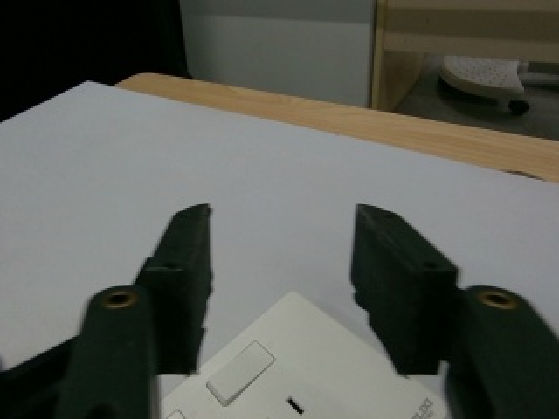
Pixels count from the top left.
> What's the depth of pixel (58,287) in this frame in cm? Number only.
24.0
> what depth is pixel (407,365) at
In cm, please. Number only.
7.9
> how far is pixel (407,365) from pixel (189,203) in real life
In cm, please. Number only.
24.2
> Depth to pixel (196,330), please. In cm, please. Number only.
7.9
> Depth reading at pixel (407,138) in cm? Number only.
38.0
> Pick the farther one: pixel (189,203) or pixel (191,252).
pixel (189,203)
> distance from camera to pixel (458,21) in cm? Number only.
119.2
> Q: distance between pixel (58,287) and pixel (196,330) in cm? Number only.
20.7
